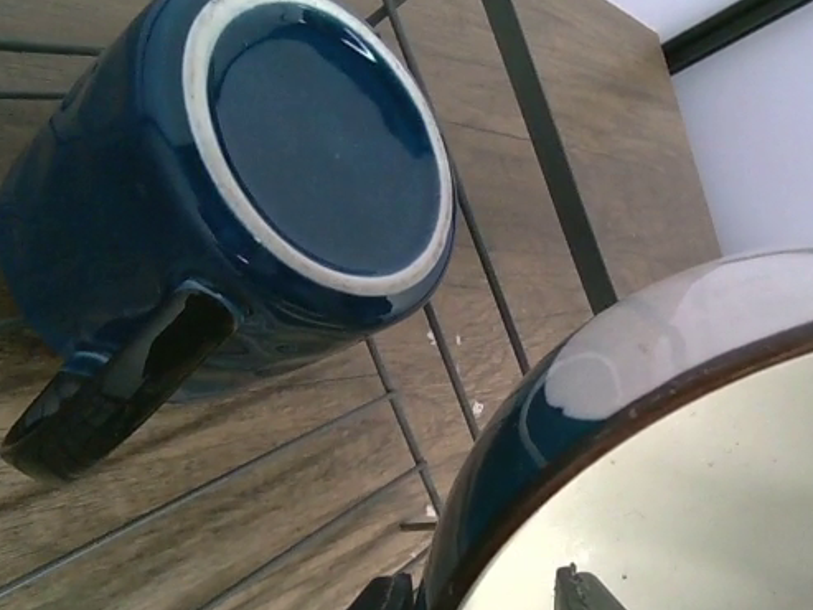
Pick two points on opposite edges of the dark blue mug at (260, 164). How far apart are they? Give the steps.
True size ≈ 11.1 cm
Opposite edges: (9, 285), (418, 89)
Size in pixels = √((418 − 9)² + (285 − 89)²) = 454 px
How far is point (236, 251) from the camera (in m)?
0.12
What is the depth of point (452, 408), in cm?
31.3
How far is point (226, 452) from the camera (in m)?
0.22
